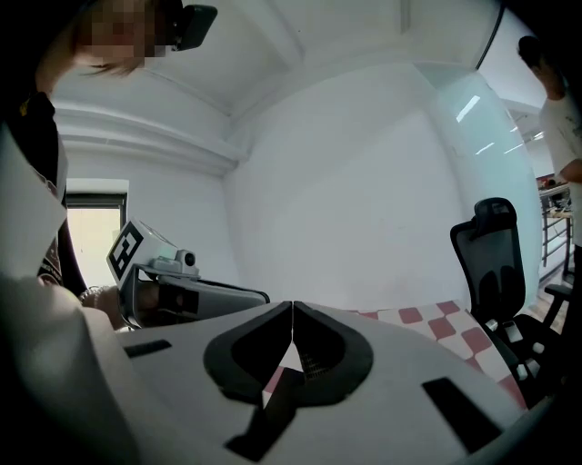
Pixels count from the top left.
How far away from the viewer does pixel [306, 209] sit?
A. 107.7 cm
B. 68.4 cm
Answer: A
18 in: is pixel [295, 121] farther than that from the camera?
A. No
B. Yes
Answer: B
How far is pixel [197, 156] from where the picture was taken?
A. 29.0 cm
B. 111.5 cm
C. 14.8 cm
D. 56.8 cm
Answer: B
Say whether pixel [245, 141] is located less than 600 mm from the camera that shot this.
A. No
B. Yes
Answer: A
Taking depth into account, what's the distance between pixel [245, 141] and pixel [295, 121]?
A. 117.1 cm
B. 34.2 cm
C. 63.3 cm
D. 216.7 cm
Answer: C
